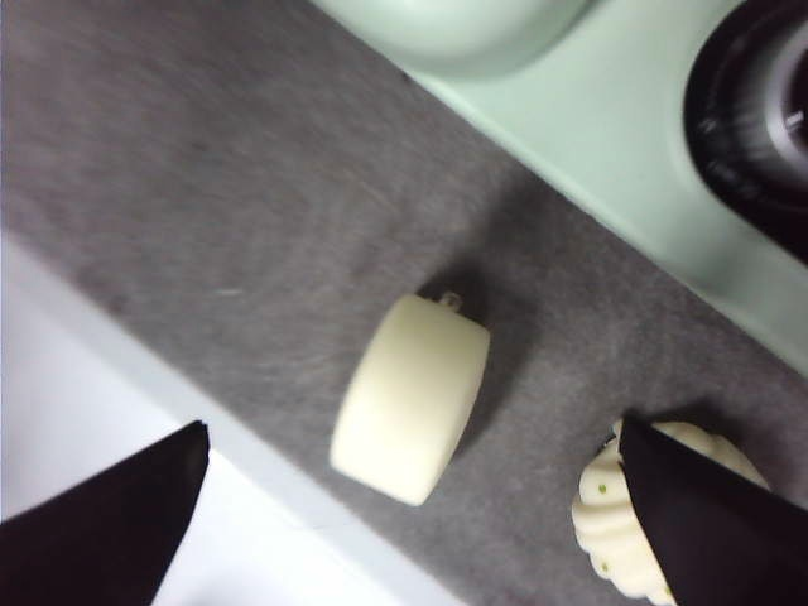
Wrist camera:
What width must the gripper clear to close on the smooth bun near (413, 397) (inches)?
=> 1.4 in
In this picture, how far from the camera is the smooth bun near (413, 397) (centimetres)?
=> 16.2 cm
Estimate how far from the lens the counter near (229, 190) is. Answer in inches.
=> 8.0 in
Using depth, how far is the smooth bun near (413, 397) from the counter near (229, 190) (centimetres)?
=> 10.3 cm
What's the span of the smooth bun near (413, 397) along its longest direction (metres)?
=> 0.066 m
